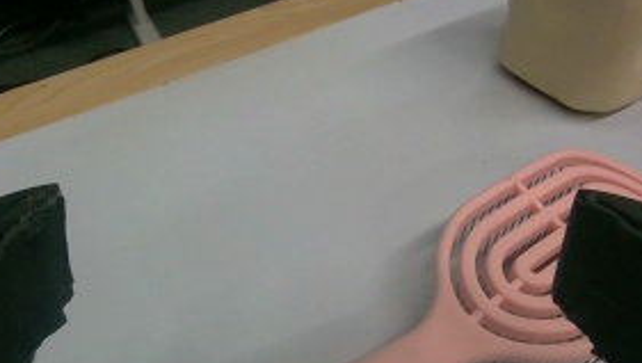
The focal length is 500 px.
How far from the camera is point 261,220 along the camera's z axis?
25.3cm

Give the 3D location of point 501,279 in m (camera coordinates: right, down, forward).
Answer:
(0.066, 0.037, 0.192)

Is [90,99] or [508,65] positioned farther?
[90,99]

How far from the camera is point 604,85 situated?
28.0 cm

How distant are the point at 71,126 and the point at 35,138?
2.4 centimetres

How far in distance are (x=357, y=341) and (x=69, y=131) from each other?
8.90 inches

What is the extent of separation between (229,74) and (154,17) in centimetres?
150.5

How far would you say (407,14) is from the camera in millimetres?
389

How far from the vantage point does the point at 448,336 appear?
18.3 cm

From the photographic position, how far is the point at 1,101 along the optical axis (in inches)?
14.33

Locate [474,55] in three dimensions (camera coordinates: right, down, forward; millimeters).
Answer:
(102, -85, 348)

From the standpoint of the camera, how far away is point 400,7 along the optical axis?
39.6 cm

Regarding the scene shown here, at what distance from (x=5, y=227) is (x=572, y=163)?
226 millimetres

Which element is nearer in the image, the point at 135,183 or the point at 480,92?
the point at 135,183

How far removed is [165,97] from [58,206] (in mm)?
265

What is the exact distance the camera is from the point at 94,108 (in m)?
0.322

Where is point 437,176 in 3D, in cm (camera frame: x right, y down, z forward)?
(6.1, -0.2, 27.1)

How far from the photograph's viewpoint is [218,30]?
0.421 metres

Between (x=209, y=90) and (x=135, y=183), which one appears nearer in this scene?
(x=135, y=183)

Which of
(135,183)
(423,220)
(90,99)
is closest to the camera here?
(423,220)

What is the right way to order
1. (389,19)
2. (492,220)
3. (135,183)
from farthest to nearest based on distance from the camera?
(389,19) → (135,183) → (492,220)

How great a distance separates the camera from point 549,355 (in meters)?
0.176

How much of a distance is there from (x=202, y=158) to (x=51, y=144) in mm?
102
